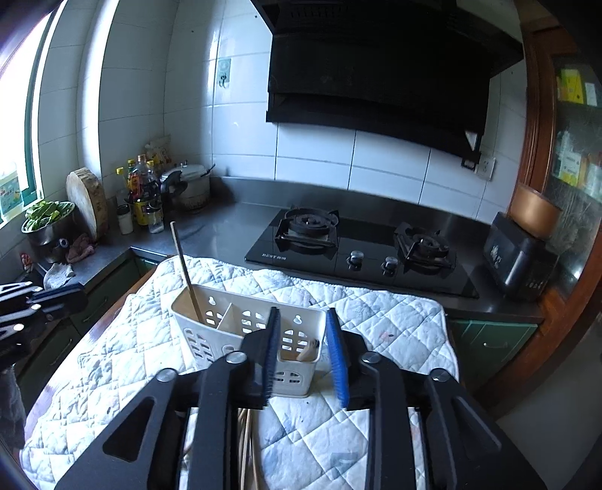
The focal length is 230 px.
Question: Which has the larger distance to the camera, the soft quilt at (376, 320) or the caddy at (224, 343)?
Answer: the soft quilt

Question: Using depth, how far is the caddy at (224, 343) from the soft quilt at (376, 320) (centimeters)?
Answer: about 32.3 cm

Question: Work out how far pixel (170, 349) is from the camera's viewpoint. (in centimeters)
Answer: about 34.7 cm

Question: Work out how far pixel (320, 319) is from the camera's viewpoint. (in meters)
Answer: about 0.280 m

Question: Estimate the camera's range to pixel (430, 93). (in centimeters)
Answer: about 59.2 cm

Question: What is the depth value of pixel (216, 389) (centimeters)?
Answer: about 6.2 cm

